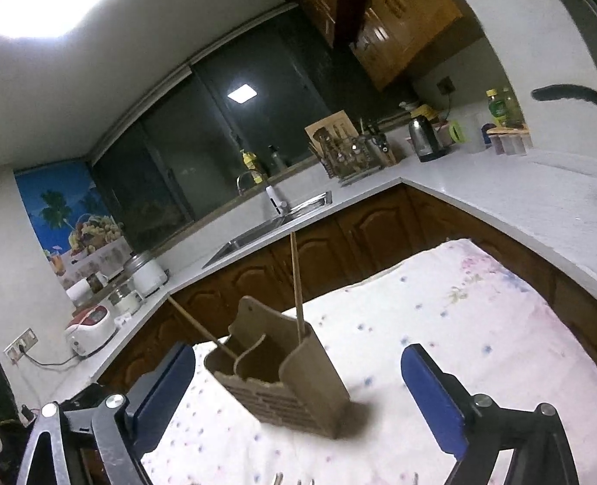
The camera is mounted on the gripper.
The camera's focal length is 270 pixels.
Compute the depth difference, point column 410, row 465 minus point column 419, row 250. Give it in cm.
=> -108.5 cm
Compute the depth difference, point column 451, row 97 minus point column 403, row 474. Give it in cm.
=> 100.9 cm
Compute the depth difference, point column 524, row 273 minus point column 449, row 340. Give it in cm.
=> 6.2 cm
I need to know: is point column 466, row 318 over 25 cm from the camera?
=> yes
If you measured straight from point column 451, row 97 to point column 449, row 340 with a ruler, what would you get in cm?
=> 147.9 cm
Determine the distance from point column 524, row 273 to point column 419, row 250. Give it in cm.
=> 91.5 cm
